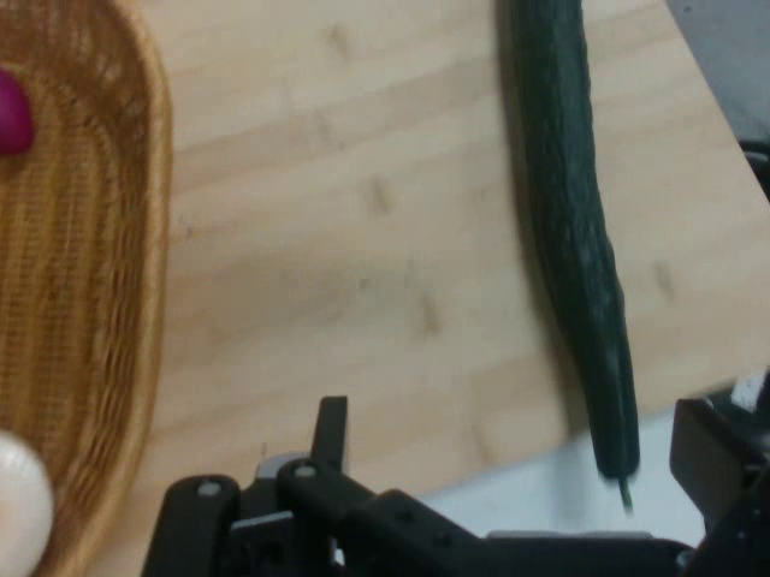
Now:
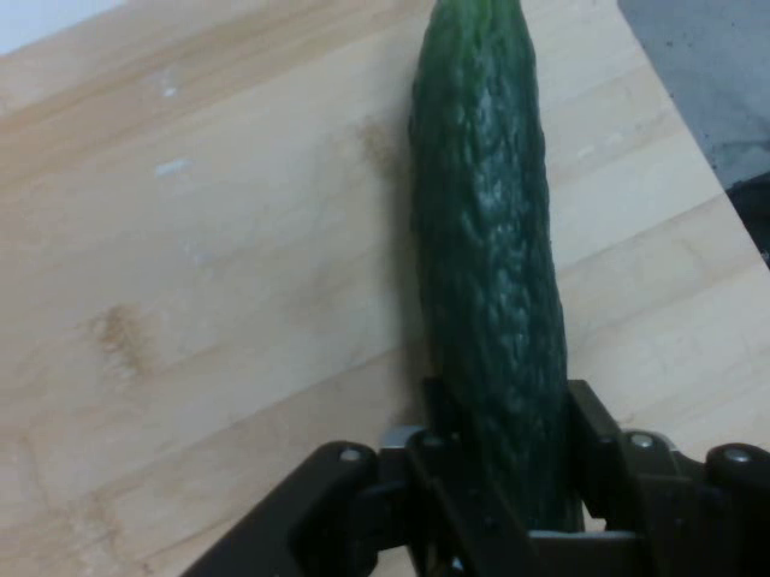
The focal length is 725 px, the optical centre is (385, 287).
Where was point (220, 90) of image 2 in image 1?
out of view
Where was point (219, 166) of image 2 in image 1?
out of view
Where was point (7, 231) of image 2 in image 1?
out of view
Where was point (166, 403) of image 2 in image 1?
[354, 66]
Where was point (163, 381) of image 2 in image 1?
[353, 55]
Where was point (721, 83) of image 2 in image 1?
[736, 94]
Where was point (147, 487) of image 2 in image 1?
[341, 103]
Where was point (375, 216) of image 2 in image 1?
out of view
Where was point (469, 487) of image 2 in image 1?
on the gripper
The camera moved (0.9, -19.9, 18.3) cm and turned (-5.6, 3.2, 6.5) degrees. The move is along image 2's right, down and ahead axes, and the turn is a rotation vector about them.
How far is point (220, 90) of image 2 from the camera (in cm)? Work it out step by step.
Match in image 1: out of view, so can't triangulate
Depth by eye ≈ 23.6 cm
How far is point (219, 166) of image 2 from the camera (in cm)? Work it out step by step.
Match in image 1: out of view, so can't triangulate
Depth by eye ≈ 23.2 cm
